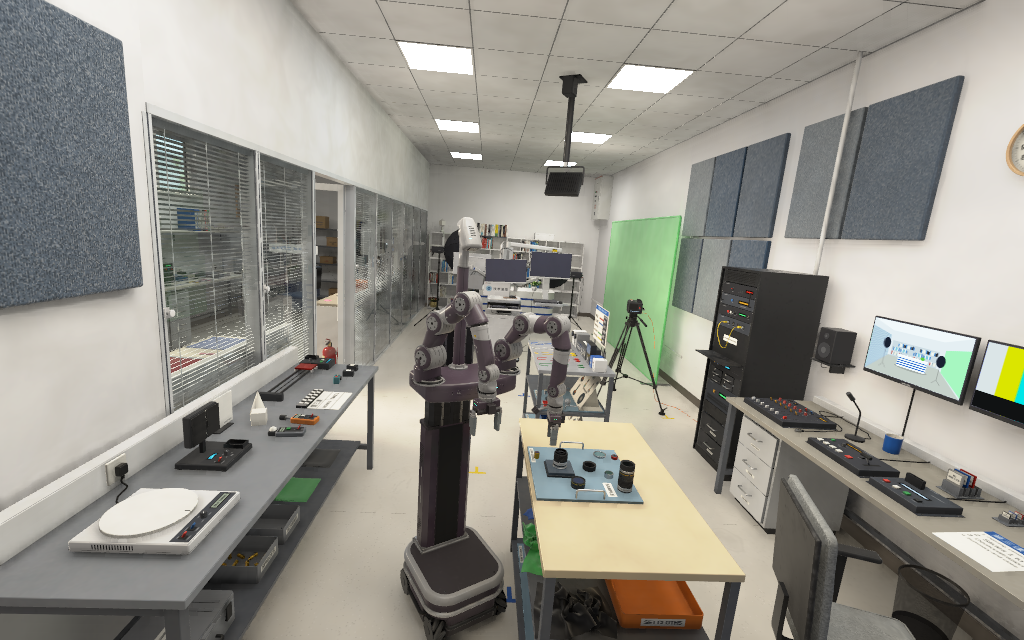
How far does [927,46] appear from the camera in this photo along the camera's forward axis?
8.700 ft

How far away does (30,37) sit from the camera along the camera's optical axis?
1278 mm

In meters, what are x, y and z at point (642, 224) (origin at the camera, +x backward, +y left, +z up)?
(-6.693, -1.974, 1.445)

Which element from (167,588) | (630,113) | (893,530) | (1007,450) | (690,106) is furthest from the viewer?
(630,113)

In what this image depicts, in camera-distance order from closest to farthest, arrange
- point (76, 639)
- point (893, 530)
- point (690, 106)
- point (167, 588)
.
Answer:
point (167, 588) < point (76, 639) < point (893, 530) < point (690, 106)

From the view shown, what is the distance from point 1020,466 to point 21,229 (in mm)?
4004

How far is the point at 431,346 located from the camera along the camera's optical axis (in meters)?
1.760

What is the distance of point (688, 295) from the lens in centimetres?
546.2

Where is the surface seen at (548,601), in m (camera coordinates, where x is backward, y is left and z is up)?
(-1.371, -0.113, -0.872)

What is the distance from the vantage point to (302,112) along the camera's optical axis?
3209mm

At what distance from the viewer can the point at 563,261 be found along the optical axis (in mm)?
6519

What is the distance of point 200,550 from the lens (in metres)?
1.348

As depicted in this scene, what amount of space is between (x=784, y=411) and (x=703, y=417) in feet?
3.427

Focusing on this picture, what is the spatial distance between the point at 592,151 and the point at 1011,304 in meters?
5.749

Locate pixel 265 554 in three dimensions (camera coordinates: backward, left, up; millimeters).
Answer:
(-2012, 1121, -1066)

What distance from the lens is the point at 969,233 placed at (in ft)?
7.730

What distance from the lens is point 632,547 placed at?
1474 mm

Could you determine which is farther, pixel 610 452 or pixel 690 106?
pixel 690 106

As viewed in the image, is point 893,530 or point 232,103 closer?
point 232,103

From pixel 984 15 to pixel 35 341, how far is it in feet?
14.605

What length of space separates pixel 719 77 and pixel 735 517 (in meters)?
3.444

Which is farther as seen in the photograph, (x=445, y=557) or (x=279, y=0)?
(x=279, y=0)

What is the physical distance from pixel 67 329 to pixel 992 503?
3.843 meters
